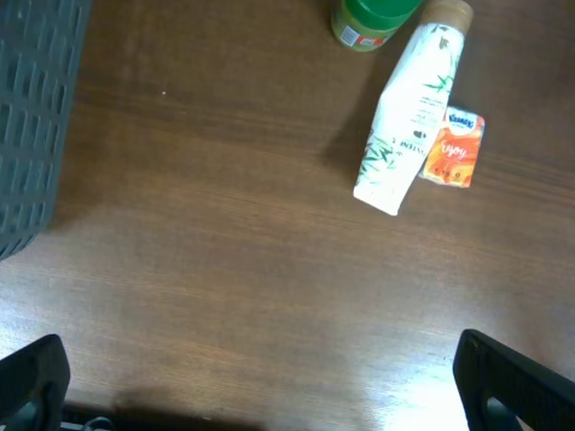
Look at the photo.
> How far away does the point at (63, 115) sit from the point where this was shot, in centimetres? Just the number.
37.5
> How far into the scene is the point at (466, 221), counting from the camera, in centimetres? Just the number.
44.2
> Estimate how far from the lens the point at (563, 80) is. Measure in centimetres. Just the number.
44.5
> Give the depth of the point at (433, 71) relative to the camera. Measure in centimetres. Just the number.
38.7
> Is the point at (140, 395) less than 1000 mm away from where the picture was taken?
yes
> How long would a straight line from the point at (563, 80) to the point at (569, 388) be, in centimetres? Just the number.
48.8
